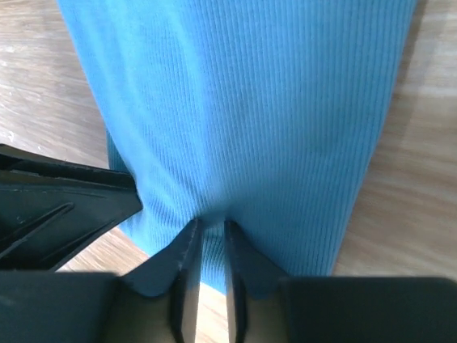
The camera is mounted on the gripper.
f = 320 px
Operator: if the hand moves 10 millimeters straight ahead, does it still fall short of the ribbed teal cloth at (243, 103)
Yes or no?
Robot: Yes
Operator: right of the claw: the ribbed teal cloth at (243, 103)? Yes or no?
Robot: Yes
